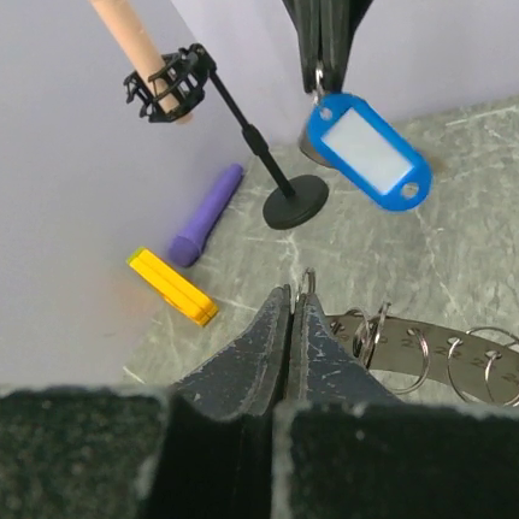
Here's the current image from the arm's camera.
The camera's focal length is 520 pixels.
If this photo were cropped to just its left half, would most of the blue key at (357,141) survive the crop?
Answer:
no
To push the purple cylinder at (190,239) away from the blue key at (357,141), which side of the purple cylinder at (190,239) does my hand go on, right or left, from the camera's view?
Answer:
right
